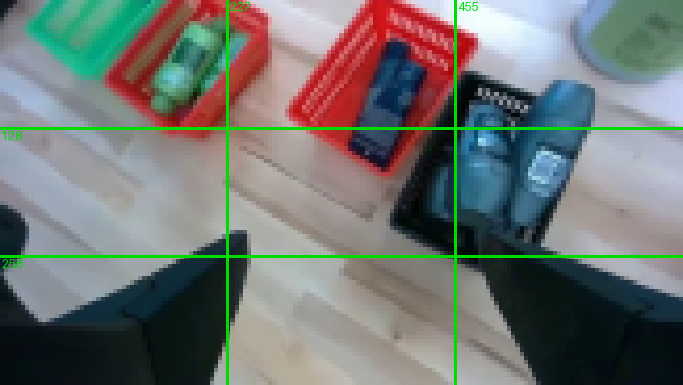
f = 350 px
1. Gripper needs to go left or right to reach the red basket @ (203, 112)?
Left.
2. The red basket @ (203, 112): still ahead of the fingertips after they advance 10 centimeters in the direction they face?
Yes.
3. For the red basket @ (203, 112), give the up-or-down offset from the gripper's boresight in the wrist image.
Up: 0.7 centimeters.
